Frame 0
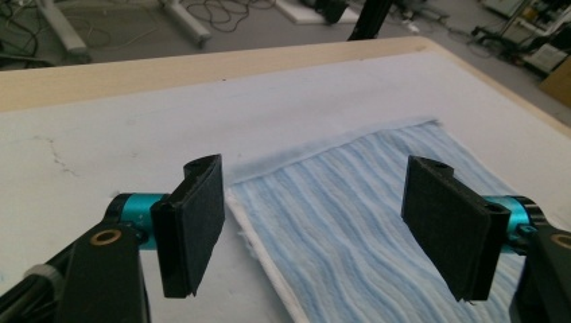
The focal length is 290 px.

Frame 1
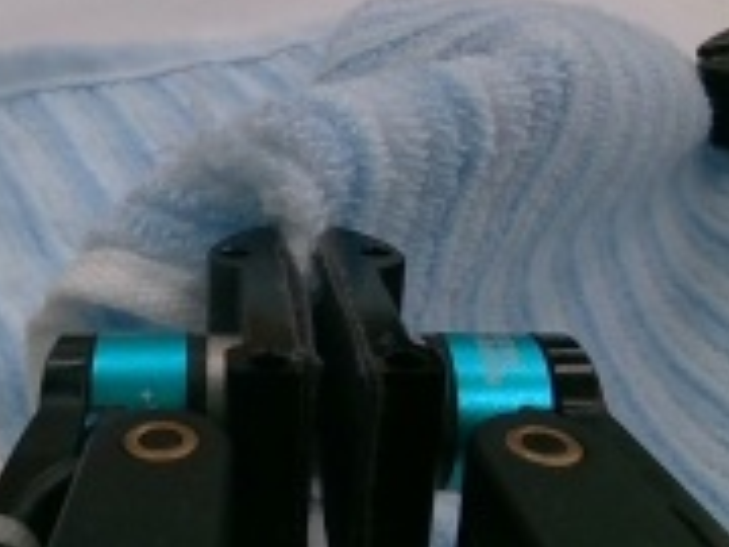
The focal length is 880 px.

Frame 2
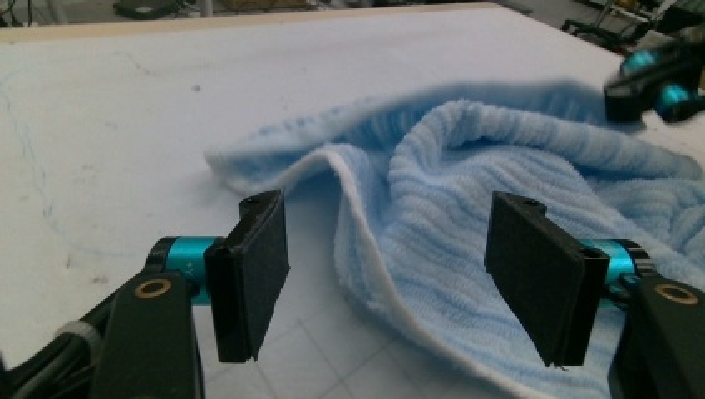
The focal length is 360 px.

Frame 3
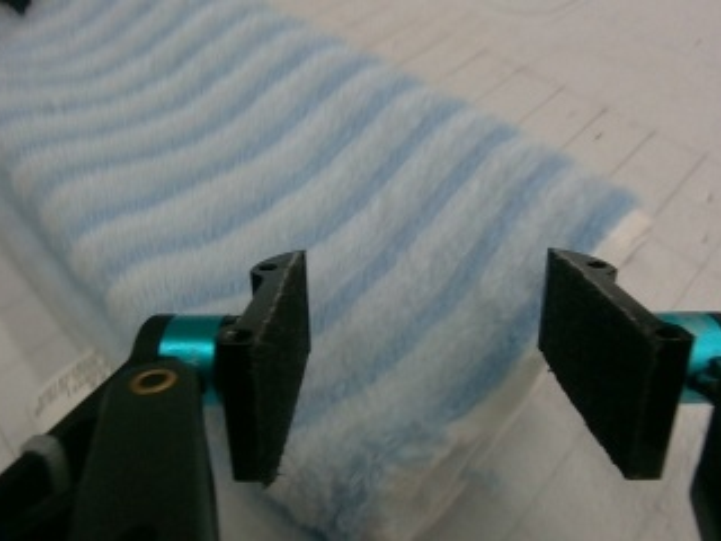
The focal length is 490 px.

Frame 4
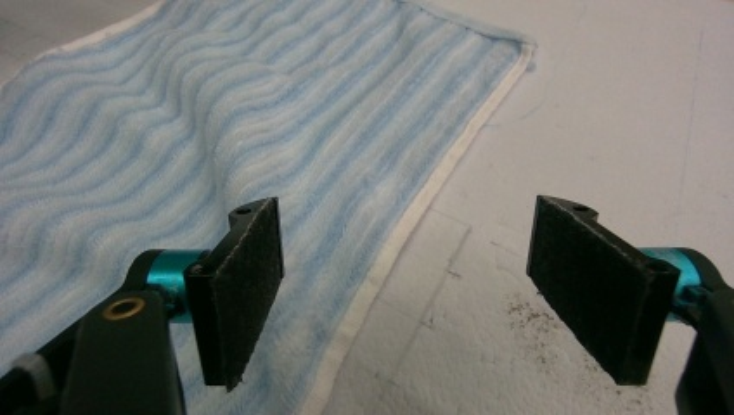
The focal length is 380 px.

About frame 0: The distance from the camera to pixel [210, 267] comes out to 16 cm.
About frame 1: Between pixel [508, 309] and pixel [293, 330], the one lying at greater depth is pixel [508, 309].
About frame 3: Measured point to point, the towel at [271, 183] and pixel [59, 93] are 10 cm apart.
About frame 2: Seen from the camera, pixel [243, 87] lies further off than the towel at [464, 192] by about 11 cm.
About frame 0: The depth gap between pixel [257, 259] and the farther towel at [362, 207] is 5 cm.
